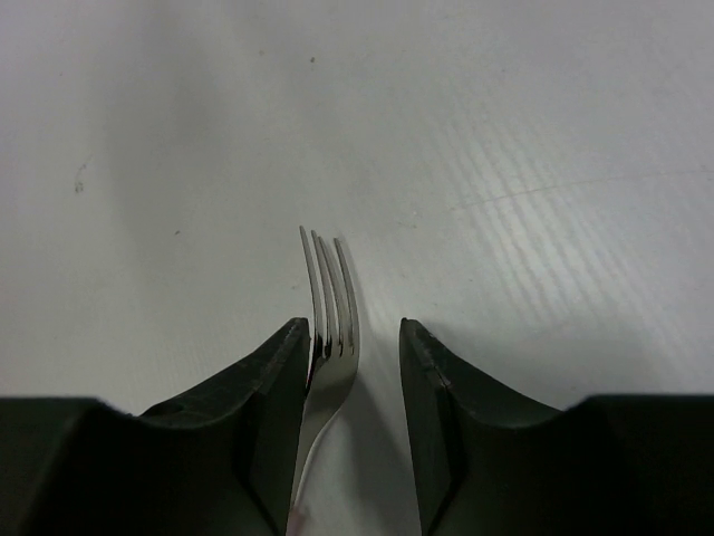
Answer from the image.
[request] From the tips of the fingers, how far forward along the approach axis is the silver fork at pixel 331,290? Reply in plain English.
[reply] The approach depth from the fingertips to the silver fork at pixel 331,290 is about 0.020 m.
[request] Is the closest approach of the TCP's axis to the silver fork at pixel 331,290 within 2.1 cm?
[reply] yes
